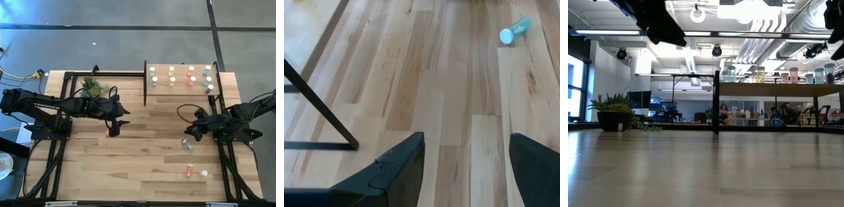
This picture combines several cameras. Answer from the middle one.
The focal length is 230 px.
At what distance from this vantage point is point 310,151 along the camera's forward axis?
0.340 m

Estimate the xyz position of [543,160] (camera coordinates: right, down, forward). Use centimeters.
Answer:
(4.0, 1.9, 7.3)

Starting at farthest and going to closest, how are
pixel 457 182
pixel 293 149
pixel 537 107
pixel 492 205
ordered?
pixel 293 149 > pixel 537 107 > pixel 457 182 > pixel 492 205

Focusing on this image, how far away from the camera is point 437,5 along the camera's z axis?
49.2cm

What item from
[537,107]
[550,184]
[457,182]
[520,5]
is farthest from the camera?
[520,5]

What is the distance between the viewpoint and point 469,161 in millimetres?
294

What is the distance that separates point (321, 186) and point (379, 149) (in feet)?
0.269

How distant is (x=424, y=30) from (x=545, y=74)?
0.772 feet

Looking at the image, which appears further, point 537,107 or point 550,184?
point 537,107

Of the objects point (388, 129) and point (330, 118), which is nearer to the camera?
point (330, 118)

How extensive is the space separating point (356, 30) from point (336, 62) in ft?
0.278

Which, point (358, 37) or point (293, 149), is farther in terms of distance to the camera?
point (358, 37)

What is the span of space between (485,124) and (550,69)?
5.92 inches

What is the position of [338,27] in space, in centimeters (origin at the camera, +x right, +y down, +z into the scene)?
(-16.8, -15.5, 49.5)

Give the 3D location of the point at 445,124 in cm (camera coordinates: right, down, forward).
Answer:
(3.5, 3.0, 33.0)

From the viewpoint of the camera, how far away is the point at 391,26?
0.472 metres

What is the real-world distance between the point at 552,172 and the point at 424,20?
17.47 inches

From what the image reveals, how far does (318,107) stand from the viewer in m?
0.245

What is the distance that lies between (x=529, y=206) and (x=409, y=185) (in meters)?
0.046

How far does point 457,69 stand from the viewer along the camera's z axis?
0.384 m

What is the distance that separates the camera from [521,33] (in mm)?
404

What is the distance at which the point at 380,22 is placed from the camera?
19.08 inches

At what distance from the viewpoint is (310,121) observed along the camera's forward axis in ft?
1.215
